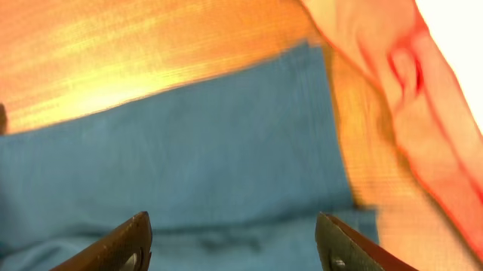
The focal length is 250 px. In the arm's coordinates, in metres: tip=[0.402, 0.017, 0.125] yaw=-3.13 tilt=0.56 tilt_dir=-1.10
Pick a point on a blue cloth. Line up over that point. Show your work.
Blue cloth: pixel (213, 154)
Spot straight below the gripper: (278, 182)
Gap right in the picture ≈ -0.064 m
Gap up in the picture ≈ 0.025 m
Picture right, in the arm's axes = (cos(yaw), sin(yaw)) = (cos(-3.13), sin(-3.13)) = (-1.000, -0.012)
Picture up, in the arm's axes = (-sin(yaw), cos(yaw)) = (0.012, -1.000)
Move = gap right × picture right + gap up × picture up = -0.064 × (-1.000, -0.012) + 0.025 × (0.012, -1.000) = (0.064, -0.024) m
New position = tip + move = (0.402, 0.017) + (0.064, -0.024) = (0.466, -0.007) m
Length of the move = √(0.064² + (-0.024)²) = 0.068 m
Lined up already (within 0.02 m)? 0.068 ≥ 0.02, so no
